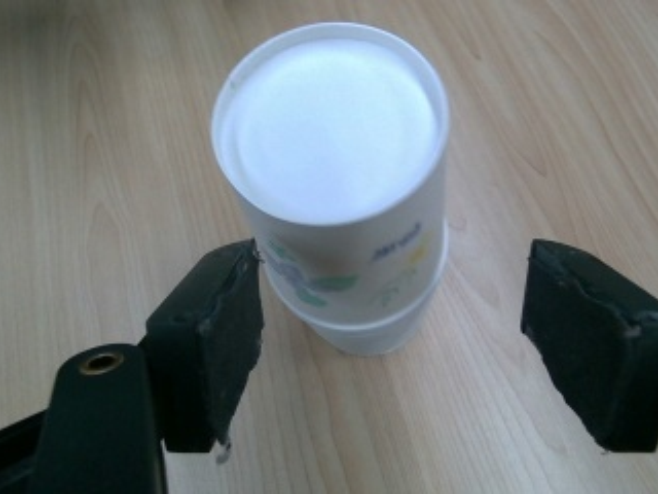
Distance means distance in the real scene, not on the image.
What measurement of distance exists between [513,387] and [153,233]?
0.790 feet

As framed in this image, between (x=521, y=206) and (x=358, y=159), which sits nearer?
(x=358, y=159)

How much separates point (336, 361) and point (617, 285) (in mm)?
198

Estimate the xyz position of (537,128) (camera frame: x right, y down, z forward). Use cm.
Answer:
(13.8, -7.8, 28.6)

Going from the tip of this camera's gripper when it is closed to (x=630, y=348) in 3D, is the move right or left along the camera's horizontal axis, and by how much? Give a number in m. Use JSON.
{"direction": "right", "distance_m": 0.029}

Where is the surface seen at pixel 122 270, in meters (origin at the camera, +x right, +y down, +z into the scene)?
(-0.132, 0.015, 0.295)

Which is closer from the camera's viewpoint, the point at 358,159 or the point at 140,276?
the point at 358,159

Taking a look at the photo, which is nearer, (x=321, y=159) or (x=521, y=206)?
(x=321, y=159)

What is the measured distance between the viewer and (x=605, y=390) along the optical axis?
70 millimetres

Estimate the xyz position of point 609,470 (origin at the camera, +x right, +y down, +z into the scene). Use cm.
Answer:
(14.4, 11.5, 21.9)

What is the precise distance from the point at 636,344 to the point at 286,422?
21.6 cm

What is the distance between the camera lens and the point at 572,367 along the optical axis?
0.258ft

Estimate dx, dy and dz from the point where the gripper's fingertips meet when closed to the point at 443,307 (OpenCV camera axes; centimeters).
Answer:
(5.1, 2.7, 14.6)

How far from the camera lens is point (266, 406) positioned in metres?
0.26

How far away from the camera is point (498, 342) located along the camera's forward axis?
0.809ft

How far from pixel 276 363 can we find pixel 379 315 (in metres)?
0.12

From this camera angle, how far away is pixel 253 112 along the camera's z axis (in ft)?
0.41

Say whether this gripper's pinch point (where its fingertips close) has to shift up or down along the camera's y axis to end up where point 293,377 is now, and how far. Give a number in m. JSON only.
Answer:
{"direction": "down", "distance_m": 0.066}

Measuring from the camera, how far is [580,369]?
76mm

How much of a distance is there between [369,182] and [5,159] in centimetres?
33.6

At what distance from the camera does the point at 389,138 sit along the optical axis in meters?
0.12

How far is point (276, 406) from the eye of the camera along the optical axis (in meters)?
0.25

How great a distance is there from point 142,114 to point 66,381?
12.14 inches

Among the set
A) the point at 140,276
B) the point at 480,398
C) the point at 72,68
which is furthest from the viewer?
the point at 72,68

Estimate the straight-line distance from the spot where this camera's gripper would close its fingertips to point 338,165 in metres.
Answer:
0.03

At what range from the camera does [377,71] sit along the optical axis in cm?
12.3

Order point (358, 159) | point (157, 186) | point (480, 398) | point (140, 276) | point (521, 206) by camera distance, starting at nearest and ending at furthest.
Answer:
point (358, 159)
point (480, 398)
point (521, 206)
point (140, 276)
point (157, 186)
